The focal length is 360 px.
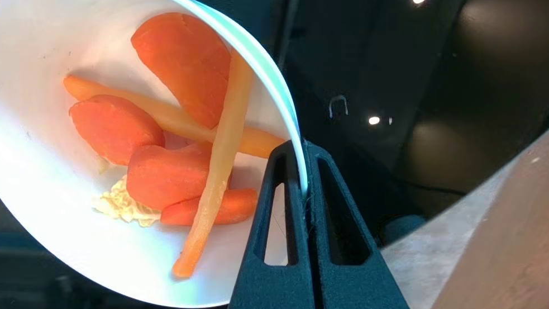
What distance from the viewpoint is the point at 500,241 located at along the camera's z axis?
35.71 inches

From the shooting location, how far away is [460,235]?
0.919m

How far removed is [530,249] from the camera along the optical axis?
0.936 m

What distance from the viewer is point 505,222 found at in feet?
2.883

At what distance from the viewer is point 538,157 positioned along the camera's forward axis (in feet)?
2.628

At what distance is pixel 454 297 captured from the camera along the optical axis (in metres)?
0.990

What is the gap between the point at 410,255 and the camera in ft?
3.034

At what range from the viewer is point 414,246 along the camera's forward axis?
912 millimetres

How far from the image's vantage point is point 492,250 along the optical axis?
36.17 inches
